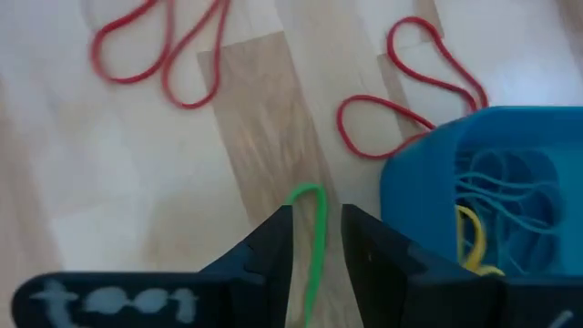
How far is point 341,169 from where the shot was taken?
0.153 m

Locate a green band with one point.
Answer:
(319, 229)

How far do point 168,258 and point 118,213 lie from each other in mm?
31

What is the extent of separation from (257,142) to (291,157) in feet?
0.061

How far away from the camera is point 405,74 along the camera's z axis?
0.160 metres

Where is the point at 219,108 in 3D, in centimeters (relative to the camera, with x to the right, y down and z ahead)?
(-3.6, -2.9, 14.6)

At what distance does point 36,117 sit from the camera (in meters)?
0.135

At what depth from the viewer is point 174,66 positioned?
5.68 inches

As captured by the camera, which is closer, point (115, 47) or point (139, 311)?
point (139, 311)

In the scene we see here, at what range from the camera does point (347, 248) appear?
0.097 metres

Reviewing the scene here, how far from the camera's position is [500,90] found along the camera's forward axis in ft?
0.549

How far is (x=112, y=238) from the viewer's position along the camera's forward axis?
0.138m

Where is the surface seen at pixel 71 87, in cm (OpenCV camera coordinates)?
(-10.5, -3.7, 13.8)

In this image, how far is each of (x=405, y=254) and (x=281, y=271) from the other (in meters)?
0.030

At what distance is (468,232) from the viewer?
14.9 cm

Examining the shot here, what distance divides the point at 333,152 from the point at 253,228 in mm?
56

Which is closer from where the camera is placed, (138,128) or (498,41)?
(138,128)

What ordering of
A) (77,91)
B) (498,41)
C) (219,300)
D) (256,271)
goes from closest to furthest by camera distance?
(219,300) → (256,271) → (77,91) → (498,41)
